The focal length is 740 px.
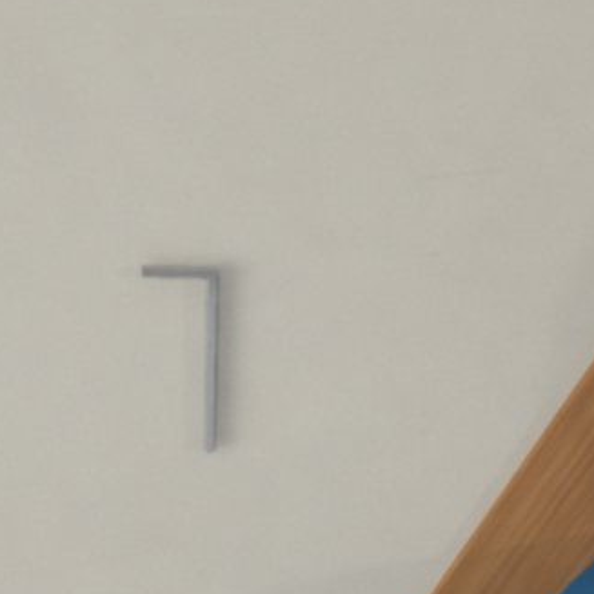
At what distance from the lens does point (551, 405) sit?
0.605ft

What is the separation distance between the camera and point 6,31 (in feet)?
0.48

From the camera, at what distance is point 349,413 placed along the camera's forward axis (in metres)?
0.18

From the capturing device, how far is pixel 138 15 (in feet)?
0.49

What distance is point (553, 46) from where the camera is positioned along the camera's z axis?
0.16 m

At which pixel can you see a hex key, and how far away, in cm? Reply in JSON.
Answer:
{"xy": [211, 335], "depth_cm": 16.7}

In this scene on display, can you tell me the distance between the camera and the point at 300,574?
19.2 cm

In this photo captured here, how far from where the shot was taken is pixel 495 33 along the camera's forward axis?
158 mm
